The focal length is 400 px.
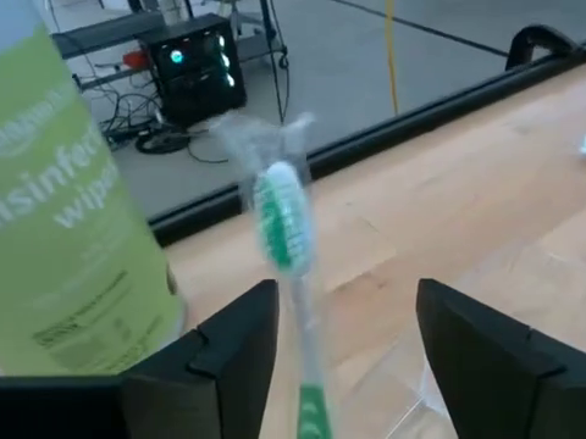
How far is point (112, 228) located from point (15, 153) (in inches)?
2.19

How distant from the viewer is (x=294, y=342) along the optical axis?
23.8 cm

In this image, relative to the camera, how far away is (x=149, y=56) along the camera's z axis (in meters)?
2.107

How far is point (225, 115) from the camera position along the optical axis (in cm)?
241.8

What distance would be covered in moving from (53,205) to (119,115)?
2588 mm

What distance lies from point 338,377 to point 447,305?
0.492 ft

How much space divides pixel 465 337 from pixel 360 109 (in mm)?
2254

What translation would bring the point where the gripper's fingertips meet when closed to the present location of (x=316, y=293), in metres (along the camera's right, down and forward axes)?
(0.001, 0.028, 0.148)

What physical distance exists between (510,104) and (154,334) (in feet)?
1.338

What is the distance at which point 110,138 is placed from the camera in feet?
7.730

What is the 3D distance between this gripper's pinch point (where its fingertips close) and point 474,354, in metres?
0.040

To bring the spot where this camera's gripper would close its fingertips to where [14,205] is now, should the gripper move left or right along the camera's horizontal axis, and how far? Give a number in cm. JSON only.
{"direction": "left", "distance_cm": 11.5}

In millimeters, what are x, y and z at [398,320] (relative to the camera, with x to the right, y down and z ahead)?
(65, 62, 240)

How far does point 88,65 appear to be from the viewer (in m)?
2.468

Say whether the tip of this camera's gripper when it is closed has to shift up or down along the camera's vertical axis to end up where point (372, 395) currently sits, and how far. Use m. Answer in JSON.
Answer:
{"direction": "down", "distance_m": 0.075}

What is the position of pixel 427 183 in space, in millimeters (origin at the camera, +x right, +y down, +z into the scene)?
(116, -31, 334)

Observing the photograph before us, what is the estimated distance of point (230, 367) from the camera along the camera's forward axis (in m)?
0.064

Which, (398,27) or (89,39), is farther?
(398,27)

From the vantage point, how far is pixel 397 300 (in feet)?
0.824

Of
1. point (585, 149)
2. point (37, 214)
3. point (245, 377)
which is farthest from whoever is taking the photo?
point (585, 149)

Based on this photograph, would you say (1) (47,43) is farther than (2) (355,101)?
No

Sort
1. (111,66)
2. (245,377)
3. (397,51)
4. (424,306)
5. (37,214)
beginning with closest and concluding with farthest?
(245,377) → (424,306) → (37,214) → (111,66) → (397,51)

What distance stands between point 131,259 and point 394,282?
163mm

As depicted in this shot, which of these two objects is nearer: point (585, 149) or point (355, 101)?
point (585, 149)

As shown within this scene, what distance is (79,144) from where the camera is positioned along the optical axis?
0.548 ft

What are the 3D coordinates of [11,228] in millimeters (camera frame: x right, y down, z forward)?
(-103, 3, 148)

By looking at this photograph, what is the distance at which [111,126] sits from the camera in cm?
242.4
